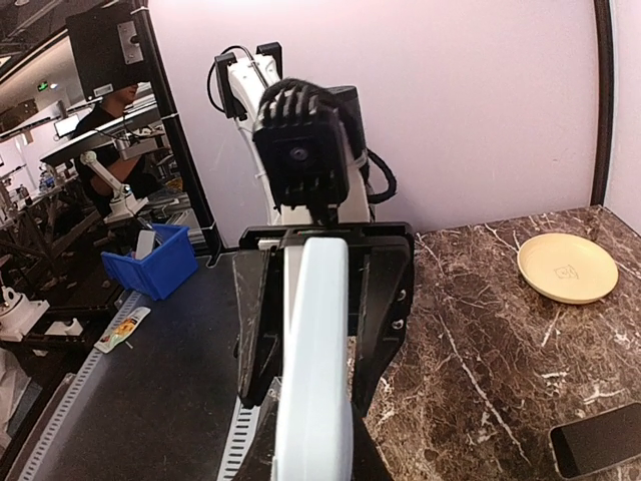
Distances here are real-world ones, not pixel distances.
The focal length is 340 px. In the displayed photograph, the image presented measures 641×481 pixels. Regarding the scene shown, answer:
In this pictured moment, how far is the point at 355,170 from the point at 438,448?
0.32 meters

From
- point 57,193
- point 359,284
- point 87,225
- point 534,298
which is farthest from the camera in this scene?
point 87,225

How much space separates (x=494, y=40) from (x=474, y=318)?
558 millimetres

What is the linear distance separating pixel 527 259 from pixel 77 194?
13.406 feet

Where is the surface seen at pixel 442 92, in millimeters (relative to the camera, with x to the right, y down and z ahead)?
(272, -308, 632)

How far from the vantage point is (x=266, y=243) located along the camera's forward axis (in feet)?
0.64

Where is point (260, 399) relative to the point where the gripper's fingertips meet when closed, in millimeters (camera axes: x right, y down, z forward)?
(-23, 18, 48)

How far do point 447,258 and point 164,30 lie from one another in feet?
2.45

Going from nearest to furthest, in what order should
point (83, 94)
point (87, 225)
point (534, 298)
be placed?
point (534, 298) < point (83, 94) < point (87, 225)

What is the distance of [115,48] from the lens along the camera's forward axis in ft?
2.18

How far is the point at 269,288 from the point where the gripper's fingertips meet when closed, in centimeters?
8.1

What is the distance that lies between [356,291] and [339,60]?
591 millimetres

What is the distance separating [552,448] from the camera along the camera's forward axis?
0.27 metres

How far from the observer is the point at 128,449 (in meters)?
0.39

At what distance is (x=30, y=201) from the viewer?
2.57 meters

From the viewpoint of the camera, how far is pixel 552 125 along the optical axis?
63.8 centimetres

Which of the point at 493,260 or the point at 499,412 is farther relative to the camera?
the point at 493,260

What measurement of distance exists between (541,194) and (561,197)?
7.1 cm

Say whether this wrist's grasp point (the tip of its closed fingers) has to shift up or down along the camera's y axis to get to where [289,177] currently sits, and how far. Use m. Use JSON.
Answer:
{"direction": "up", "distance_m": 0.082}

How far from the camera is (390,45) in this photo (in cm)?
59.2

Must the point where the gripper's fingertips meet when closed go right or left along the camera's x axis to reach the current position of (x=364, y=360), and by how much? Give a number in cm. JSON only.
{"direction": "right", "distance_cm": 2.4}

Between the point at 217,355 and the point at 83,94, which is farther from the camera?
the point at 83,94

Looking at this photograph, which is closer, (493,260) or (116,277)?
(493,260)

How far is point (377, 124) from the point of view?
0.68m

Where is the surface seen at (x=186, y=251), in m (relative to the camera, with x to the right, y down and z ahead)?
(-0.285, 0.022, 0.755)

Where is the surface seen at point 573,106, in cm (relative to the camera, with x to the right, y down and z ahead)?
(62.3, -32.0, 60.7)

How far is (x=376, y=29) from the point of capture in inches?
22.71
